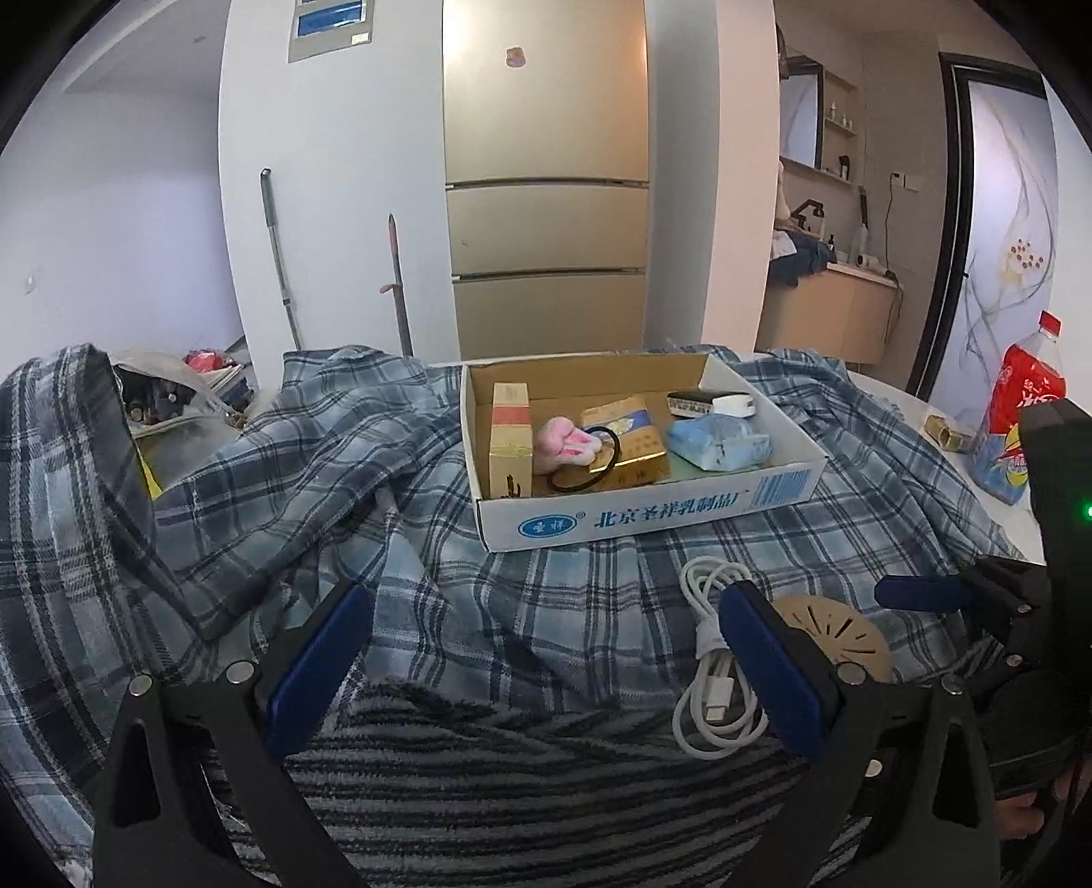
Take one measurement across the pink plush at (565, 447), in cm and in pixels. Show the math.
Real span ~ 3.4 cm
Opposite edges: (558, 416), (570, 465)
Span in the image = sqrt((570 - 558)**2 + (465 - 416)**2) = 50 px
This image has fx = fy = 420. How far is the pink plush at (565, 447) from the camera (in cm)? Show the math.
Depth = focal length * real span / span in the image = 420 * 3.4 / 50 = 28.6 cm
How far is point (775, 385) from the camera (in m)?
0.39
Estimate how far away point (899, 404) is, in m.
0.41
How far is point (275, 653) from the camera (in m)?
0.07
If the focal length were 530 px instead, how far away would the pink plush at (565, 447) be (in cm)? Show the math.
Depth = focal length * real span / span in the image = 530 * 3.4 / 50 = 36.0 cm
